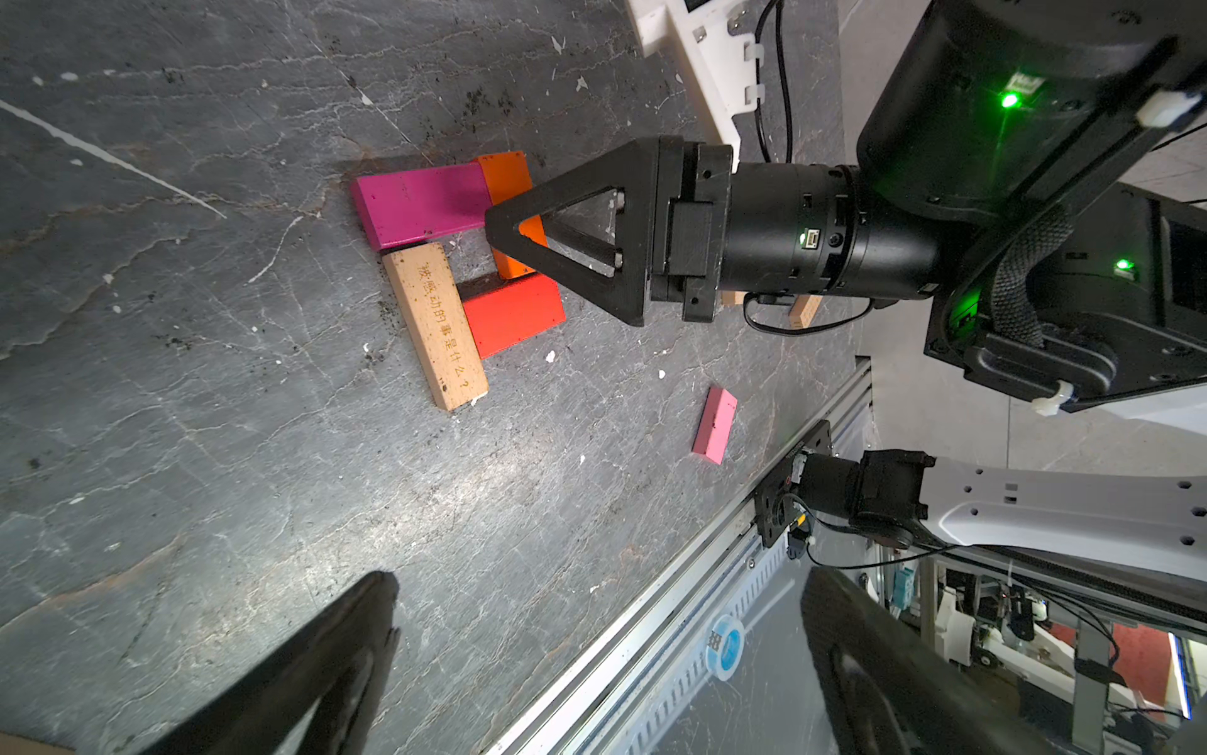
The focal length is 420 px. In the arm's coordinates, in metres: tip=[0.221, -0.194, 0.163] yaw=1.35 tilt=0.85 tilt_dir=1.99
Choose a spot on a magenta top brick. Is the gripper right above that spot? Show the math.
Magenta top brick: at (417, 206)
Spot straight below the gripper: (392, 471)
Gap right in the picture ~ 0.005 m
Gap up in the picture ~ 0.118 m
Picture right, in the arm's axes = (cos(yaw), sin(yaw)) = (cos(1.35), sin(1.35)) = (0.219, 0.976)
Picture up, in the arm's axes = (-sin(yaw), cos(yaw)) = (-0.976, 0.219)
Move = gap right * picture right + gap up * picture up = 0.005 * (0.219, 0.976) + 0.118 * (-0.976, 0.219) = (-0.114, 0.031) m
Target = tip + move = (0.221, -0.194) + (-0.114, 0.031) = (0.107, -0.163) m
Length of the move = sqrt((-0.114)**2 + 0.031**2) = 0.118 m
Lined up (within 0.02 m)? 0.118 >= 0.02, so no
